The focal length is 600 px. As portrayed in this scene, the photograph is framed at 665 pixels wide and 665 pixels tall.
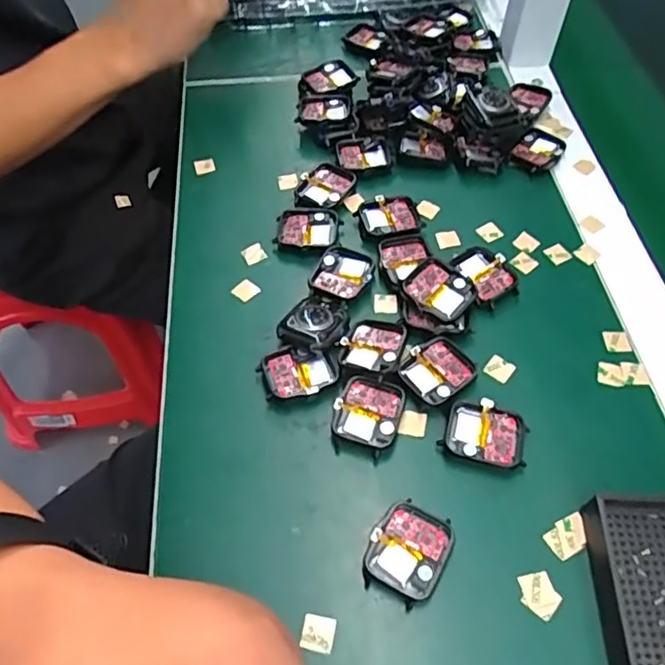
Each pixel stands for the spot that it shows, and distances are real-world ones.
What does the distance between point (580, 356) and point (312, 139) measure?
0.274 meters

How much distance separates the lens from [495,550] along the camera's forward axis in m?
0.315

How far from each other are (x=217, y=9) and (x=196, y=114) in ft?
0.288

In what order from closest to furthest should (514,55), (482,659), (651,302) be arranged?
1. (482,659)
2. (651,302)
3. (514,55)

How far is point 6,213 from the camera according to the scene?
656mm

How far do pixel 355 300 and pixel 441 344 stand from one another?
66 mm

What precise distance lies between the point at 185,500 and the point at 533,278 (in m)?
0.272

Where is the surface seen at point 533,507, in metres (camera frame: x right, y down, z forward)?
(0.110, 0.095, 0.327)

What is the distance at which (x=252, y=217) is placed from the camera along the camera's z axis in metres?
0.454

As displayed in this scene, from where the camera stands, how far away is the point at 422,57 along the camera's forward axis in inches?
21.25

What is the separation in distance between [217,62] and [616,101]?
620 millimetres

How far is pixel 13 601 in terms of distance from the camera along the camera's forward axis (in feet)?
0.615

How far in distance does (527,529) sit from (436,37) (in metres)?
0.460

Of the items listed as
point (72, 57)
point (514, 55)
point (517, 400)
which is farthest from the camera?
point (514, 55)

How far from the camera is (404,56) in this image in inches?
20.64

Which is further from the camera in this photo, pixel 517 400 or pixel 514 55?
pixel 514 55

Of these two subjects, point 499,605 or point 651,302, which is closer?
point 499,605

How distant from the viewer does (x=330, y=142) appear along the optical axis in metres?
0.494

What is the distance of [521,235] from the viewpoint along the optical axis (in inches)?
17.29

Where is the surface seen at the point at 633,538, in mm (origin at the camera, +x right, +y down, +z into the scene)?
(152, 104, 302)

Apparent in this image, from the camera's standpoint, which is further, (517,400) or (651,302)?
(651,302)

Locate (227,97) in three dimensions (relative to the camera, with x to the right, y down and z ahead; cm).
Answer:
(-9.6, -21.4, 54.8)

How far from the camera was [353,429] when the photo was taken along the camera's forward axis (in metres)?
0.346
